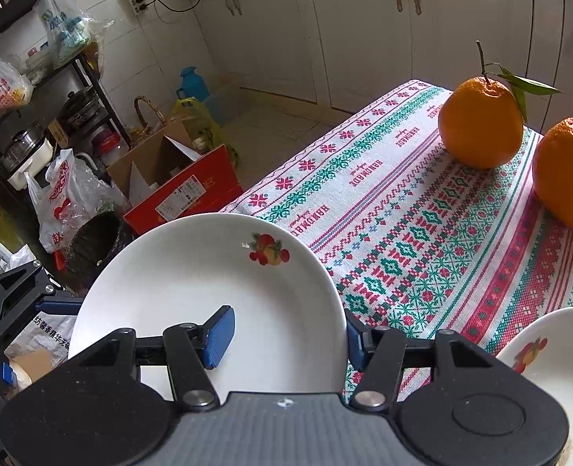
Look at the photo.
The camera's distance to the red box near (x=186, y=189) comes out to 69 cm.
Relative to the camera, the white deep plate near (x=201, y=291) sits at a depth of 17 cm.
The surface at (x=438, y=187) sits 21 cm from the camera.
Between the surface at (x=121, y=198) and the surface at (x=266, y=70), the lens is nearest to the surface at (x=121, y=198).
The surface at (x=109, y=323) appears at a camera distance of 16 cm.
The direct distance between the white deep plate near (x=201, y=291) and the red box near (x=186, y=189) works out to 57 cm.
